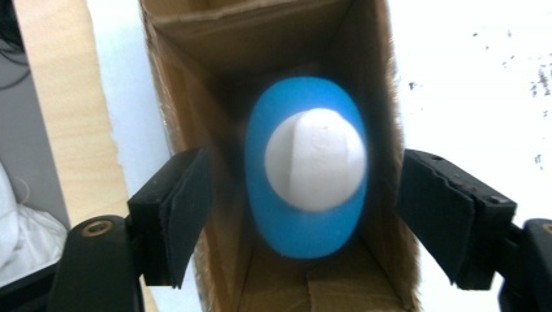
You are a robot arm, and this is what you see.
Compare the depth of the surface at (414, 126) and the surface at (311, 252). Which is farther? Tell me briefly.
Farther: the surface at (414, 126)
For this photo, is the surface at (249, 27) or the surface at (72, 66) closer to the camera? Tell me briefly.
The surface at (249, 27), I think.
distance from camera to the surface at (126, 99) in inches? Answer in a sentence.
I'd estimate 11.4 inches.
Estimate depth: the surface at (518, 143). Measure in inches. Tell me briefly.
10.8 inches or so.
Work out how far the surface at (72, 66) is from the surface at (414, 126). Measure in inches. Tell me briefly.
14.1 inches
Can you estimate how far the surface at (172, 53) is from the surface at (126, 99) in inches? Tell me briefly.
Approximately 7.4 inches.
